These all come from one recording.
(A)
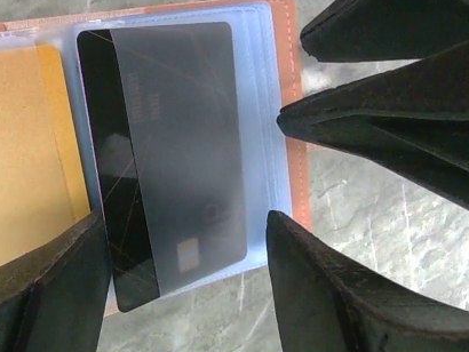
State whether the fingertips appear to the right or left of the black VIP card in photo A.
right
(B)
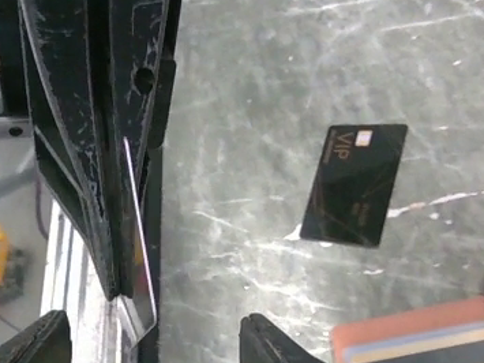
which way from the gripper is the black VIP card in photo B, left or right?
right
